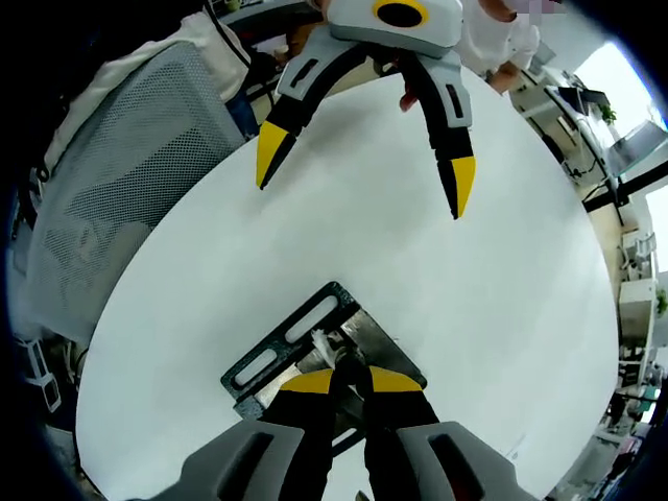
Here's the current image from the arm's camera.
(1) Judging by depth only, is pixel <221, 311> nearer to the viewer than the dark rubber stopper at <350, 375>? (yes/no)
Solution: no
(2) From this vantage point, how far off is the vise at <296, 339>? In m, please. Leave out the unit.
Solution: 0.186
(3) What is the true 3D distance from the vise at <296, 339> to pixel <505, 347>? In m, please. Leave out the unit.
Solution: 0.239
